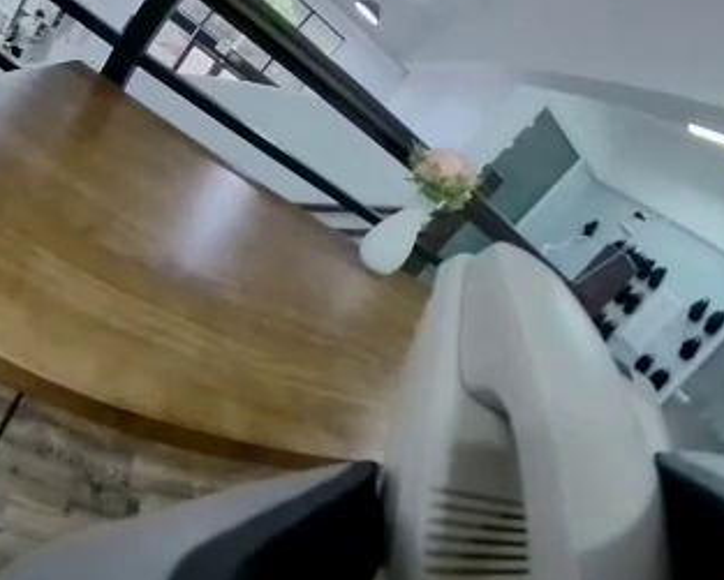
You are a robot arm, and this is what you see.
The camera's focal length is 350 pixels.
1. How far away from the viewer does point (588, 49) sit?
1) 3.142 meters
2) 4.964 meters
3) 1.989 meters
3
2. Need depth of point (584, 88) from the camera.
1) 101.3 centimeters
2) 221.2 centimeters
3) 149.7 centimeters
2
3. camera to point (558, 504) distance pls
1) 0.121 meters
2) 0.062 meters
2
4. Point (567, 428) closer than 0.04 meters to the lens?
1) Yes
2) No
2
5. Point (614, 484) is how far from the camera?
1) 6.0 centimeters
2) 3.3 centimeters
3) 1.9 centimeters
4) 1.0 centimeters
1
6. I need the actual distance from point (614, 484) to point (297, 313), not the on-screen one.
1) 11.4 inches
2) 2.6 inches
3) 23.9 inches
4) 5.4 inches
3
